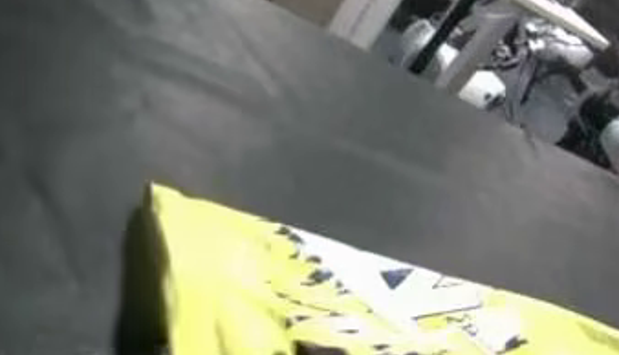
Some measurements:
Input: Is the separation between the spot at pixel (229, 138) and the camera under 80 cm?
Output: Yes
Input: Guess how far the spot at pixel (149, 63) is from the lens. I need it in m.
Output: About 0.320 m.
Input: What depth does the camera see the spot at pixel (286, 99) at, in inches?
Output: Around 14.7 in.
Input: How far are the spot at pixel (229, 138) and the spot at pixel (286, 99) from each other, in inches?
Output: They're about 2.7 in apart.
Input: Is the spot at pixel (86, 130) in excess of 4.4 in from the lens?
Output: Yes
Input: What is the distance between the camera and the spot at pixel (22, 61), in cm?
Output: 26.8 cm.
